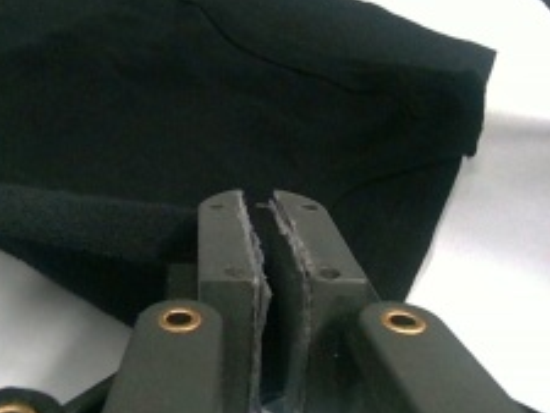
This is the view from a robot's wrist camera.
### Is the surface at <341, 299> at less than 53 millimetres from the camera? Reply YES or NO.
NO.

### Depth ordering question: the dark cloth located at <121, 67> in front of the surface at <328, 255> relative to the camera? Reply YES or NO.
NO.

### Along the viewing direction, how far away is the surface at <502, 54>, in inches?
14.3 inches.

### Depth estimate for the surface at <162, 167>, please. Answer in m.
0.231 metres.

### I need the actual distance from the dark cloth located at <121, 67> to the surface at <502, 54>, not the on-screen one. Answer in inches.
9.7 inches.

